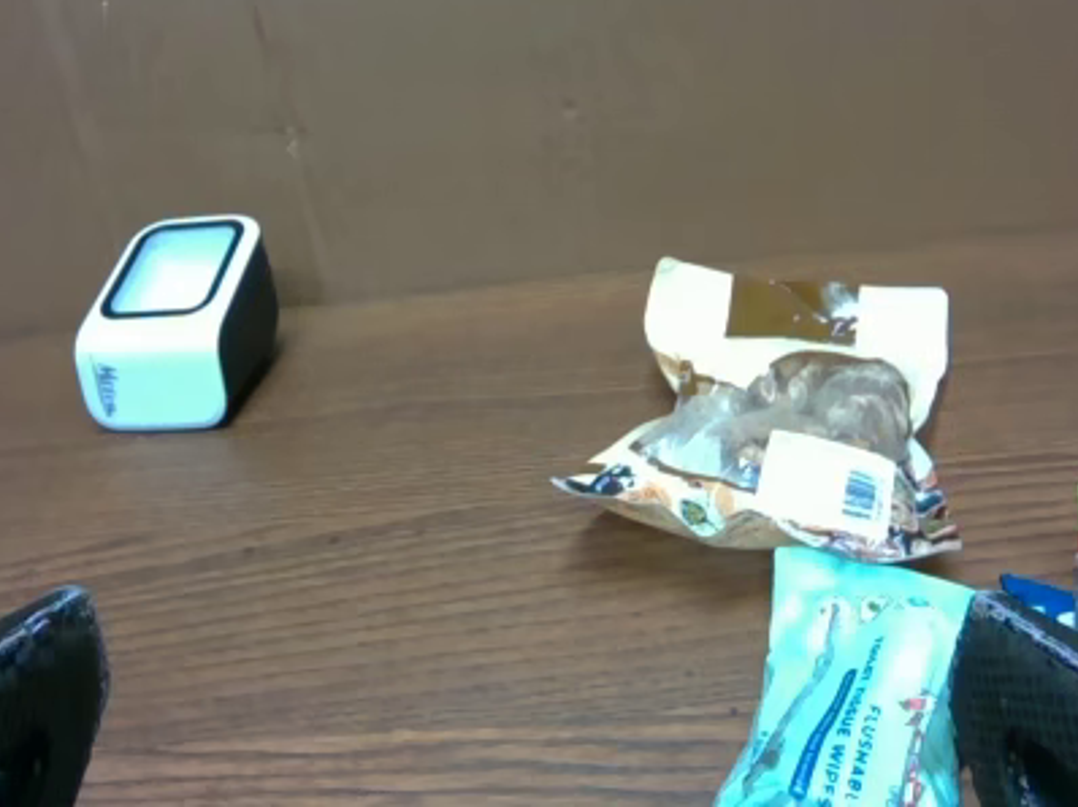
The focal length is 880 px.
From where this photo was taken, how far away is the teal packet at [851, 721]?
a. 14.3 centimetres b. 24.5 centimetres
b. 24.5 centimetres

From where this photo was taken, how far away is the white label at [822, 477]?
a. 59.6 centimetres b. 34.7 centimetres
b. 34.7 centimetres

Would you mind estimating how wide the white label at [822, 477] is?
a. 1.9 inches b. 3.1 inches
a. 1.9 inches

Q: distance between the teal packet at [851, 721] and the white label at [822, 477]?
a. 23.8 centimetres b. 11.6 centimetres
b. 11.6 centimetres

